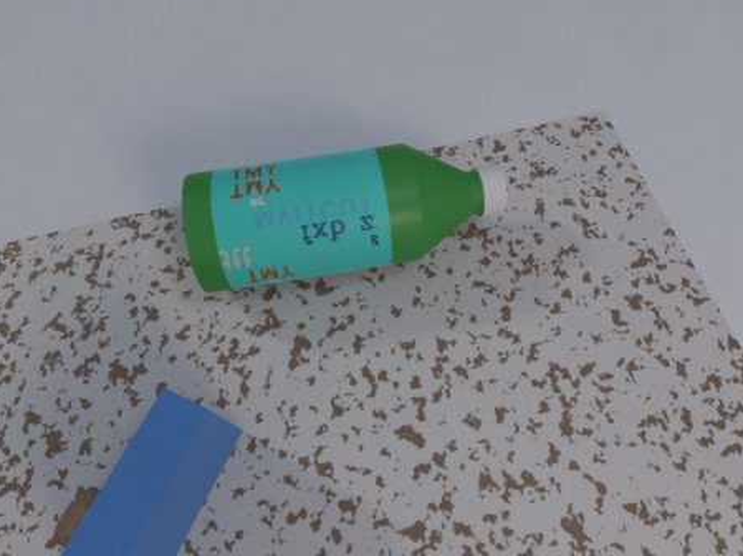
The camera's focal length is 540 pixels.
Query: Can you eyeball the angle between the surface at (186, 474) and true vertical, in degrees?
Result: 0 degrees.
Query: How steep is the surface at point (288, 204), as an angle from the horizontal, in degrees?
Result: 15 degrees.
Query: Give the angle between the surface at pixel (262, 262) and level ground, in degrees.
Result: 65 degrees.
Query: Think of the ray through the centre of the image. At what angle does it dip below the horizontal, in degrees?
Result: 68 degrees.
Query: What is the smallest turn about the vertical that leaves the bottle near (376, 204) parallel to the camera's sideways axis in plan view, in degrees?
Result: 10 degrees.
